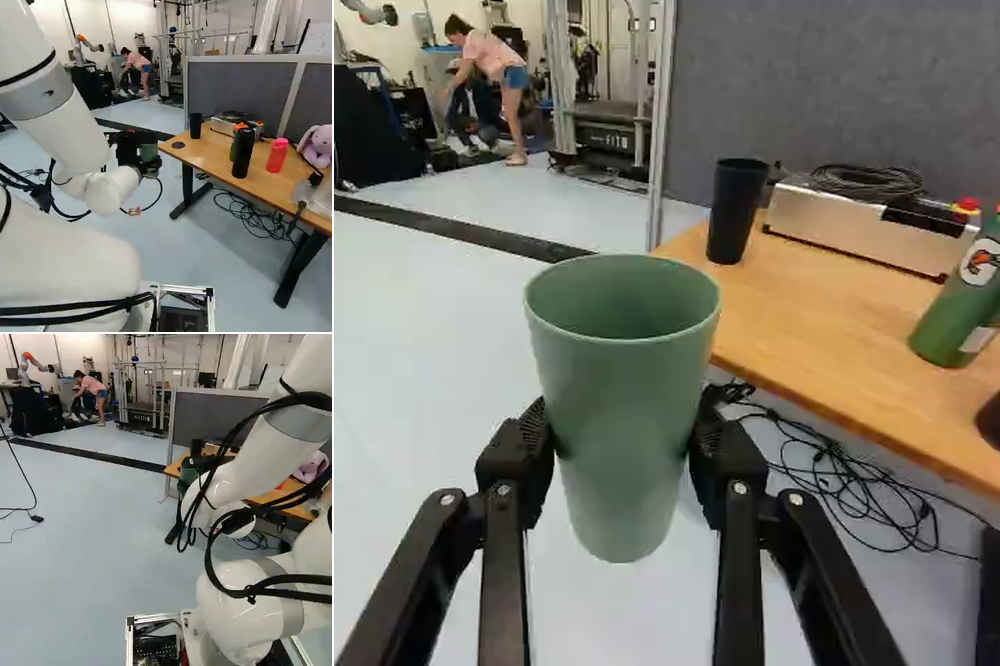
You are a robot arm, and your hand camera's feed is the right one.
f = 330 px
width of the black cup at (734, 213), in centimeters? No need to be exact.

The true width of the black cup at (734, 213) is 7 centimeters.

